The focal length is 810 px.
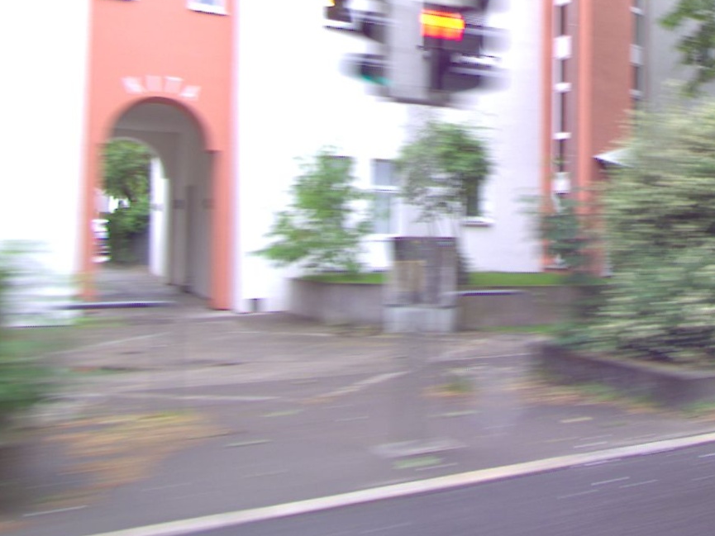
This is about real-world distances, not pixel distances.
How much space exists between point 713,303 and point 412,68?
3372 millimetres

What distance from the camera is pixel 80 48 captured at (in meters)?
16.6

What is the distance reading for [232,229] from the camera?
17238 mm

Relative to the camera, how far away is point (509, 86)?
62.5 feet

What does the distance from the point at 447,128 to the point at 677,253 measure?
6.94m

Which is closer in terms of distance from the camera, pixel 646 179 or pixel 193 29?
pixel 646 179

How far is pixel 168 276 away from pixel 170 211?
5.78 feet

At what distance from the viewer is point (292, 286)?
16.6m

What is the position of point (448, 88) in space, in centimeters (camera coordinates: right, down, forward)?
(60, -114, 529)

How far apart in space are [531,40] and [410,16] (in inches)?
594

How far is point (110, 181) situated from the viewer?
39934 mm

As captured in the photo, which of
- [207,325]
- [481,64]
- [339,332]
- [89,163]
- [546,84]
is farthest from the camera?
[546,84]

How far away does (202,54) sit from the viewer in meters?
17.4

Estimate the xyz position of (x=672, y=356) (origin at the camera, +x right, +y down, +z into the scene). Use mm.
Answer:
(2644, 732, 6582)

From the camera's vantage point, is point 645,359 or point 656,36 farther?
point 656,36

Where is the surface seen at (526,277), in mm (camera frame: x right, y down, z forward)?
(3004, 182, 14283)

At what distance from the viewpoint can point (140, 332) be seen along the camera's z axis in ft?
44.6

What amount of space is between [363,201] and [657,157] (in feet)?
28.0

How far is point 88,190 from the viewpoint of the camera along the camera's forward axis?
16825 mm

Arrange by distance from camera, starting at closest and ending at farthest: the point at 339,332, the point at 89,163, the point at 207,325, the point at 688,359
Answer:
the point at 688,359, the point at 339,332, the point at 207,325, the point at 89,163

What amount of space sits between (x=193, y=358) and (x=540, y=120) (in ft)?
37.0

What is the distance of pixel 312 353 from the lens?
35.5 ft

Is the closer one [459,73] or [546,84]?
[459,73]
